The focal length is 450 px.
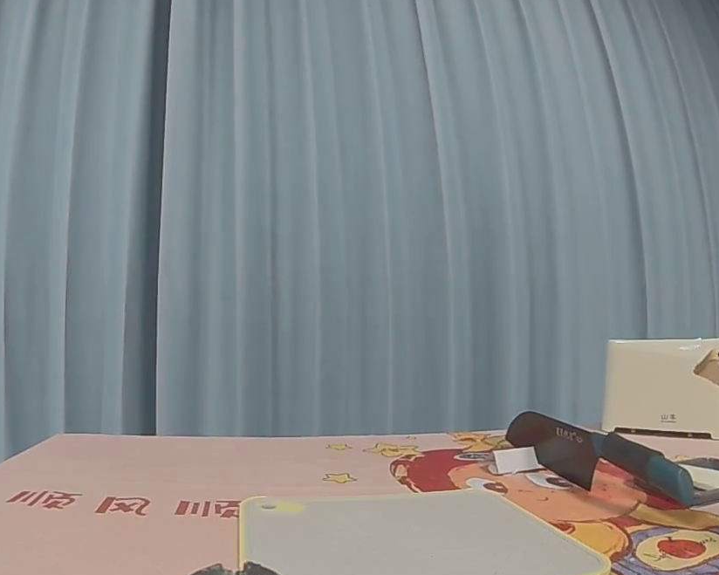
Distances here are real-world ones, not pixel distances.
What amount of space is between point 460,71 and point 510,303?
74.1cm

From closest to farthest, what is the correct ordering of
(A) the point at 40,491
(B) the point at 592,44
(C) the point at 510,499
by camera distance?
(A) the point at 40,491 → (C) the point at 510,499 → (B) the point at 592,44

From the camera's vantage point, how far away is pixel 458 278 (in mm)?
1345

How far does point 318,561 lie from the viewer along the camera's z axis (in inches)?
10.91

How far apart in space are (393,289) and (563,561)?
1022 mm

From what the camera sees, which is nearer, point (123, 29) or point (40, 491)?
point (40, 491)

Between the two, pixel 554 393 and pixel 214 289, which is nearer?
pixel 214 289

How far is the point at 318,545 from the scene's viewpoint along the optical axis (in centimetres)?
30.3

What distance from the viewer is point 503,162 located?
1428mm

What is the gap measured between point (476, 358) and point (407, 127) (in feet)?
2.307

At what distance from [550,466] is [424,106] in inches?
45.78

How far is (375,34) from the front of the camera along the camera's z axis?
1.402m

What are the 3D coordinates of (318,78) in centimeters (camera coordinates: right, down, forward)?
(-9.5, -62.5, 131.9)

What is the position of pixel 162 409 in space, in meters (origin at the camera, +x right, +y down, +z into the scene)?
(-0.491, 0.310, 1.047)

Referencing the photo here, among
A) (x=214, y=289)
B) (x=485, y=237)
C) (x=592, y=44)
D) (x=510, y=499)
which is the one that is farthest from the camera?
(x=592, y=44)

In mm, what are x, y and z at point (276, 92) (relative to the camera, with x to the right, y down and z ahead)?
(-220, -578, 1292)

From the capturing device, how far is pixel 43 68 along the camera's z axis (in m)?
1.113

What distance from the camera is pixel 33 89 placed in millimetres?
1094

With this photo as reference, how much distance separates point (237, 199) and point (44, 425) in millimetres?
830

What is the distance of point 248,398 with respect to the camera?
115.1cm

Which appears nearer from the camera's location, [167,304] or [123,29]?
[167,304]

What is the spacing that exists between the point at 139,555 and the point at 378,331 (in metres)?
1.030

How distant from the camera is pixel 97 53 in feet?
3.791
